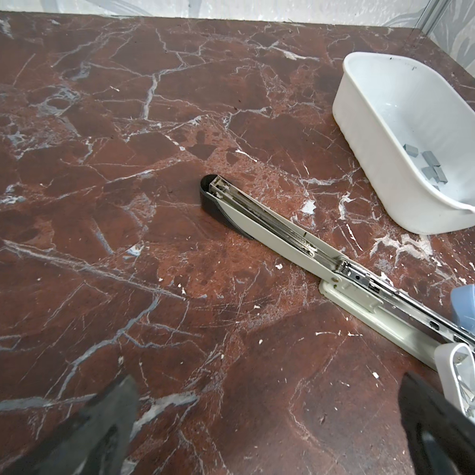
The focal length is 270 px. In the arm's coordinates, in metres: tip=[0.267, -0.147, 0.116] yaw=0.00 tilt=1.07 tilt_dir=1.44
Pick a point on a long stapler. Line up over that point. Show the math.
Long stapler: at (279, 230)
Spot straight below the gripper: (228, 408)
Error right in the picture ≈ 0.033 m
Error up in the picture ≈ 0.125 m
Picture right, in the arm's axes = (cos(yaw), sin(yaw)) = (cos(0.00), sin(0.00)) = (1.000, 0.000)
Picture up, in the arm's axes = (-sin(yaw), cos(yaw)) = (0.000, 1.000)
Move = error right × picture right + error up × picture up = 0.033 × (1.000, 0.000) + 0.125 × (0.000, 1.000) = (0.033, 0.125) m
New position = tip + move = (0.267, -0.147) + (0.033, 0.125) = (0.300, -0.022) m
Distance to move = √(0.033² + 0.125²) = 0.129 m
Lined up already (within 0.02 m)? 0.129 ≥ 0.02, so no
